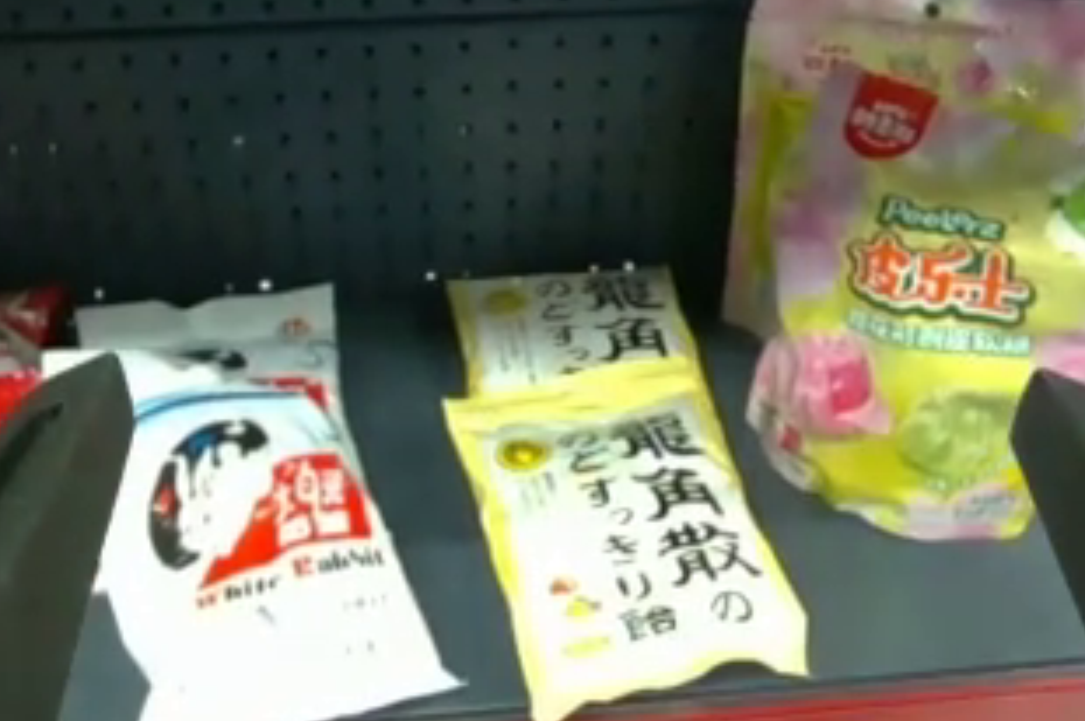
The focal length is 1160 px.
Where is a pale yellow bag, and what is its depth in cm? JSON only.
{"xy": [624, 505], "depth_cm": 52.1}
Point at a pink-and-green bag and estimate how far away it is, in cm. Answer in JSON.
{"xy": [939, 204], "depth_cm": 47.1}
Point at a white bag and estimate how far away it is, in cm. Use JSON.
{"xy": [236, 561], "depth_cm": 47.7}
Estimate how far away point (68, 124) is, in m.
0.564
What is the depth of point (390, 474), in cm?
55.6
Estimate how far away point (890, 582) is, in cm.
52.5
